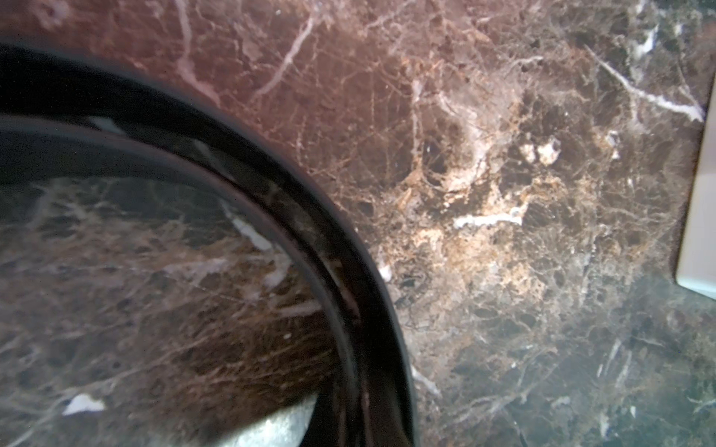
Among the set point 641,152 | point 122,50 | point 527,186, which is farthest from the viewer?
point 641,152

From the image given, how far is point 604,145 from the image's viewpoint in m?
0.14

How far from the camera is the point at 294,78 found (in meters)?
0.09

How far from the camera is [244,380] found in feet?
0.28

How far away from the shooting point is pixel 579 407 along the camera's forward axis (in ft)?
0.47

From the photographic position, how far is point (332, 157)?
9.4cm

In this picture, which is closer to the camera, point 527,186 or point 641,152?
point 527,186

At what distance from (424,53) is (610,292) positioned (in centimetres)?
17.0

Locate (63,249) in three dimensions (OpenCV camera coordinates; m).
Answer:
(-0.081, 0.008, 0.070)

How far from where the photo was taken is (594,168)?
14.3cm

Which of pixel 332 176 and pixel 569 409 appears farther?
pixel 569 409

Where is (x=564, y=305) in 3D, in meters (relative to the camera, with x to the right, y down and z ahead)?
(0.116, 0.045, 0.137)

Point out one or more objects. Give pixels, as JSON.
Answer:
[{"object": "black belt", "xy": [349, 270]}]

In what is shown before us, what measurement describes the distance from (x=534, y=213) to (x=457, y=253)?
2.01 inches

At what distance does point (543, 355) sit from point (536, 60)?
144 millimetres

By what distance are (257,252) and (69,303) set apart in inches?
2.02

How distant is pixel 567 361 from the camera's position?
140mm

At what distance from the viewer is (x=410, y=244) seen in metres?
0.10
